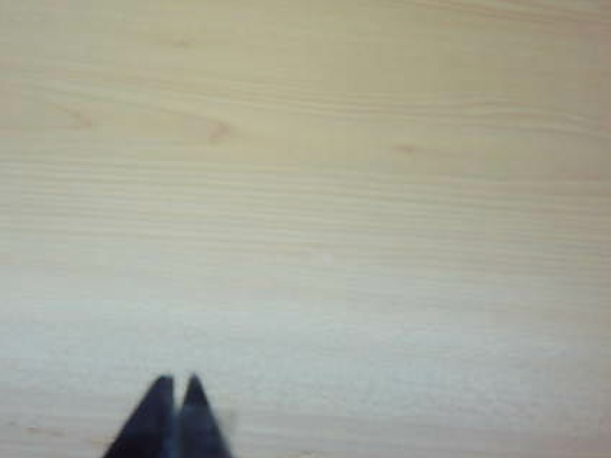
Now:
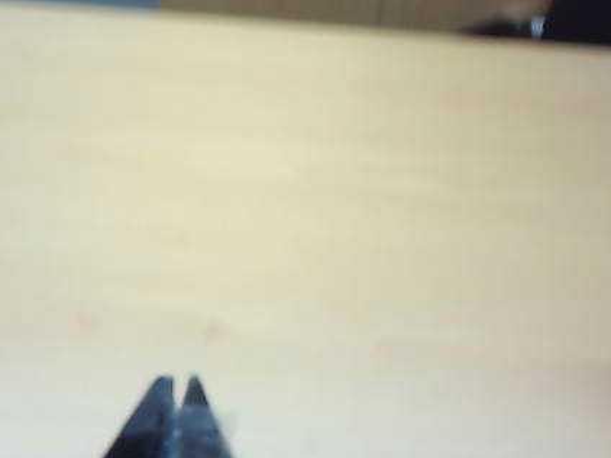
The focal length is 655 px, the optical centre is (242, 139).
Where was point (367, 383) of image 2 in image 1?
[386, 186]
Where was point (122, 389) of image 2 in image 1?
[122, 185]
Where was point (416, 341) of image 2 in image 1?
[440, 148]
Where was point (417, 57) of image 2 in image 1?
out of view
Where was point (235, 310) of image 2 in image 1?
[244, 114]
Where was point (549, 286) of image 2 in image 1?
[586, 98]
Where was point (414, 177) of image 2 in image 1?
out of view
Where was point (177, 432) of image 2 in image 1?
on the gripper
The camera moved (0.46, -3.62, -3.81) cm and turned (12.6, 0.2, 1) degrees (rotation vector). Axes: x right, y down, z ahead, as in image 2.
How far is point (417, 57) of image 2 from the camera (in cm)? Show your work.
In image 1: out of view, so can't triangulate
Estimated depth ≈ 83.7 cm
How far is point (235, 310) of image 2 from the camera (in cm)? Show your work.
In image 1: (244, 114)
Lens distortion: small
Without the rotation = (244, 114) rotated by (-12.6, -0.2, -1) degrees = (243, 259)
Disparity in y = 259 - 310 = -51 px
Pixels from centre = 259 - 139 = 120 px
Depth = (focal length × move down - pixels from centre × move ahead) / disparity = (655 × (-3.62) - 120 × (-3.81)) / (-51) = (-2371.1 - (-457.2)) / (-51) = -1913.9 / (-51) = 37.5 cm
